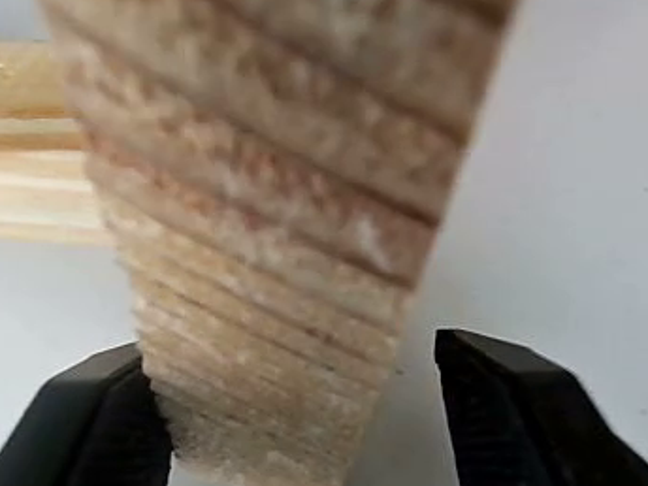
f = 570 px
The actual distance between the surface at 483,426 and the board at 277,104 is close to 5.3 centimetres.
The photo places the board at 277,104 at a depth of 4.7 centimetres.
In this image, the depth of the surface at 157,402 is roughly 7.7 centimetres.
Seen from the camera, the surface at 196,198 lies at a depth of 5.5 centimetres.
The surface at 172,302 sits 6.3 centimetres from the camera.
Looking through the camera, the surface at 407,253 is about 5.4 centimetres away.
